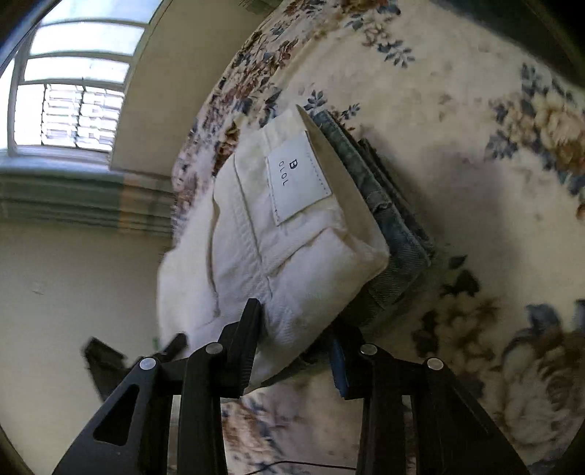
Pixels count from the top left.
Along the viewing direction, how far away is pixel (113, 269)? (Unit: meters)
1.434 meters
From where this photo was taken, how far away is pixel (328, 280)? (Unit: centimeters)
8.5 centimeters
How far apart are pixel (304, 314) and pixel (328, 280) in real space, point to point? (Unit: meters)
0.018 meters
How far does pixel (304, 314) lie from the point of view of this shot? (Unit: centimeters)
9.0 centimeters
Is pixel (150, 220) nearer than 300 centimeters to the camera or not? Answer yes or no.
yes
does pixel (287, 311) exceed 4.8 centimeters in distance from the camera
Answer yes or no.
yes
